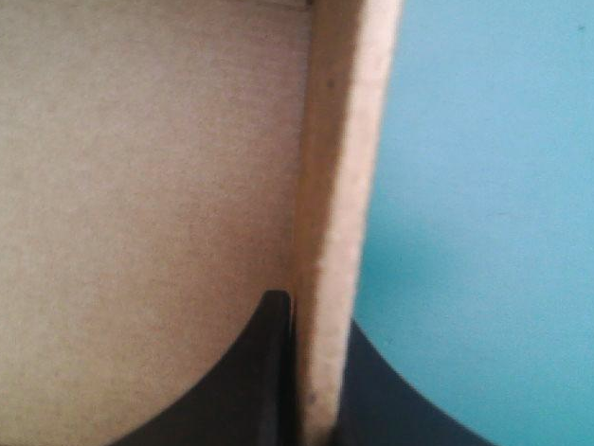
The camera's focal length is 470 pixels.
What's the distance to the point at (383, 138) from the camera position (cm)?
16 centimetres
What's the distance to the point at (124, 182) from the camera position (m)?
0.15 metres
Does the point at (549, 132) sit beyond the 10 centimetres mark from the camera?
yes
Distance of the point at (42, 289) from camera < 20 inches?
yes
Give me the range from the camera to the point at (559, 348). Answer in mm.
167 millimetres
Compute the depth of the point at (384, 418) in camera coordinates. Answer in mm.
69 millimetres
